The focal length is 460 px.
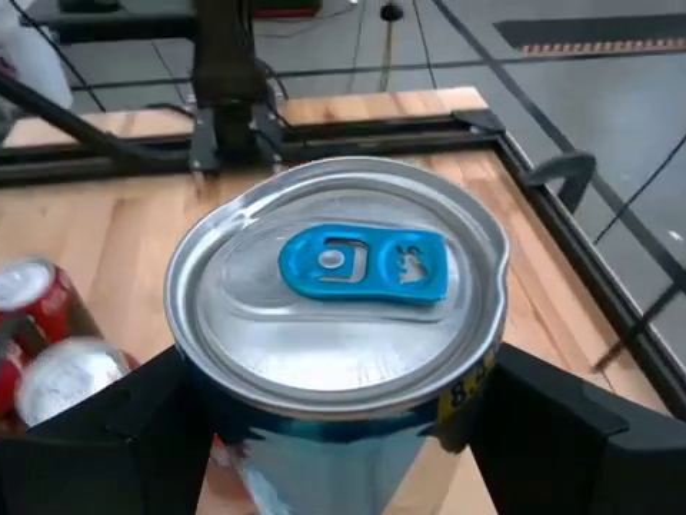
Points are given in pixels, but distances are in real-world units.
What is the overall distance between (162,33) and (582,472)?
1030 millimetres

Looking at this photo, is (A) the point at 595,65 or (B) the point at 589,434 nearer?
(B) the point at 589,434

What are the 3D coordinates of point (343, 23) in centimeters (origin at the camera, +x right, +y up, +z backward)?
(-0.4, 152.3, -304.4)

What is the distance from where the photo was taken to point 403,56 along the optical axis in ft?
9.166

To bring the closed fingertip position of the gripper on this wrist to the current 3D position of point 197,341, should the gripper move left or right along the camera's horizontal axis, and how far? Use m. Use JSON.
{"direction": "left", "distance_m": 0.021}

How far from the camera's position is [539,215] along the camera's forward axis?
23.09 inches

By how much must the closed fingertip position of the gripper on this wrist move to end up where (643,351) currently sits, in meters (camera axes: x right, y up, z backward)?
(0.270, -0.065, -0.336)

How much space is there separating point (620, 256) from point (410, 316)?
191.3cm

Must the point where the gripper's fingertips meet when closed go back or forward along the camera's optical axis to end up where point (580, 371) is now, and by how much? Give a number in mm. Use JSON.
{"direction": "forward", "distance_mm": 335}

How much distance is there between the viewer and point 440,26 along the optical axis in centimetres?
311.2

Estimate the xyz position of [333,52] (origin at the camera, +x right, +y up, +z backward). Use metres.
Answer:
(-0.062, 1.204, -2.739)

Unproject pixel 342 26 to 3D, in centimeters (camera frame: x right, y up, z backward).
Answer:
(-1.3, 148.7, -300.7)

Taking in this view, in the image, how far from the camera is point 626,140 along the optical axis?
2252mm

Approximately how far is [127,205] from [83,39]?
53.3 centimetres

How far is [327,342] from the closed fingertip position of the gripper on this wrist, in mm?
42

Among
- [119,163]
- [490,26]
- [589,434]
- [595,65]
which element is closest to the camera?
[589,434]

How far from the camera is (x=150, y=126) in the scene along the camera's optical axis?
2.266ft

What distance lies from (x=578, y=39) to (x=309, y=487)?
3.525 metres

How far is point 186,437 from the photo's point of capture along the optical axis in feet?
0.249

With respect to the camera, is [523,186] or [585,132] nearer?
[523,186]

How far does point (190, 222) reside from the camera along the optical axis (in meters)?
0.557

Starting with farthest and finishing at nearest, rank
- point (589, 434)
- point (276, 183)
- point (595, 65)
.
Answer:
point (595, 65) → point (276, 183) → point (589, 434)

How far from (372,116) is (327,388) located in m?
0.702

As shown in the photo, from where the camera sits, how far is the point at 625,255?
5.688 ft

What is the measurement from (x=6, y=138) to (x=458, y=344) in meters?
0.804

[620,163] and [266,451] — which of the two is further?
[620,163]

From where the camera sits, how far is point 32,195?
57.6 centimetres
